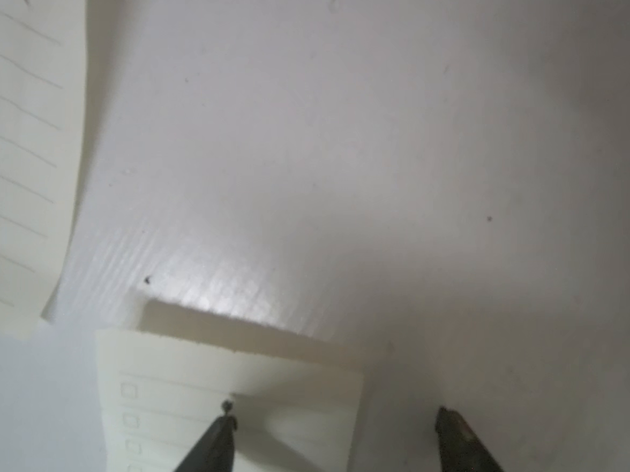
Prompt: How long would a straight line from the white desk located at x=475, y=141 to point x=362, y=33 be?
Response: approx. 3.7 cm

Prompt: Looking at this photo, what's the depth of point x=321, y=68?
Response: approx. 8.9 cm

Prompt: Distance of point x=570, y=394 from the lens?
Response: approx. 9.3 cm

